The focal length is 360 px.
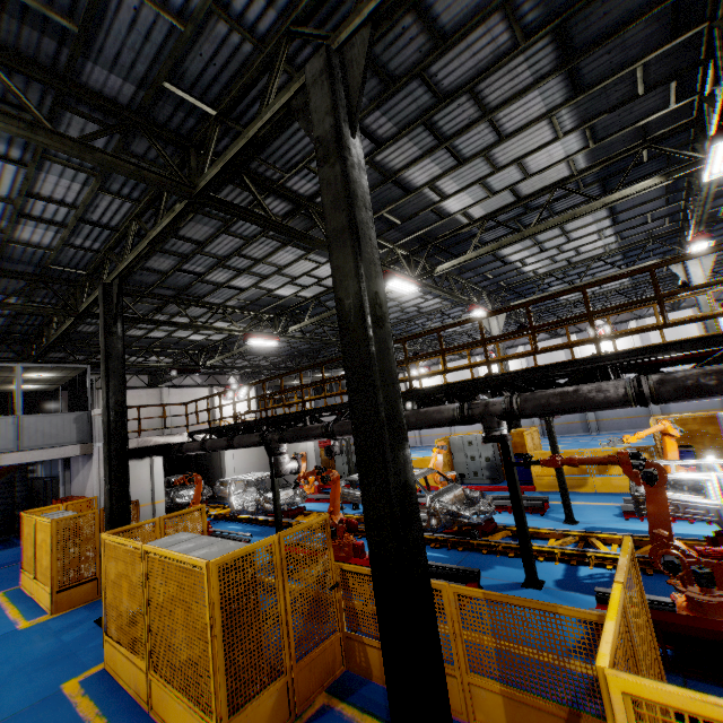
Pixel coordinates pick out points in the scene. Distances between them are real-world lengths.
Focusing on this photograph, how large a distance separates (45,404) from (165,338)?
10419 mm

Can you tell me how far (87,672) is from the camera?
6309 millimetres

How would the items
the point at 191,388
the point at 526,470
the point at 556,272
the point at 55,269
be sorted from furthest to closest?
the point at 191,388 > the point at 556,272 > the point at 526,470 > the point at 55,269

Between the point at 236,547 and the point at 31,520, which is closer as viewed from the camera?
the point at 236,547

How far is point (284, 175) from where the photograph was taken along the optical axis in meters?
7.91

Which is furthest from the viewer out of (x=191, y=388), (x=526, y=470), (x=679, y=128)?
(x=191, y=388)

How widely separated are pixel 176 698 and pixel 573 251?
17.4 m

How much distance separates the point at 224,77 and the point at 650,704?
8.52 metres

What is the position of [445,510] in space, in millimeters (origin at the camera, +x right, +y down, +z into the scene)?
(2250, 3971, 9664)

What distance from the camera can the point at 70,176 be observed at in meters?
7.20

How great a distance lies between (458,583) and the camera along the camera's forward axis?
681 cm

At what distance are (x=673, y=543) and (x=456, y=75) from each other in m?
8.09

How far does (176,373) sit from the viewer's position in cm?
2044

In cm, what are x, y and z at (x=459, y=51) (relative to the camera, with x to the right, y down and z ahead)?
(156, -495, 577)

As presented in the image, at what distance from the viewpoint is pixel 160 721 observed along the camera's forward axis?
4.91 meters

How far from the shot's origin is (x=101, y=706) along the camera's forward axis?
541cm

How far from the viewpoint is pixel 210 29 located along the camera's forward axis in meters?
4.97

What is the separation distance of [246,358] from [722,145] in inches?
995

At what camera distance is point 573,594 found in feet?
21.6

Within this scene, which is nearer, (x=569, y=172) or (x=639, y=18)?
(x=639, y=18)

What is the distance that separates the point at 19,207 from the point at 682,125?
14645 mm

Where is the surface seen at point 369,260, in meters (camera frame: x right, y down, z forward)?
(0.09, -1.10, 3.95)

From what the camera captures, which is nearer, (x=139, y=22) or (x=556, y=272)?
(x=139, y=22)
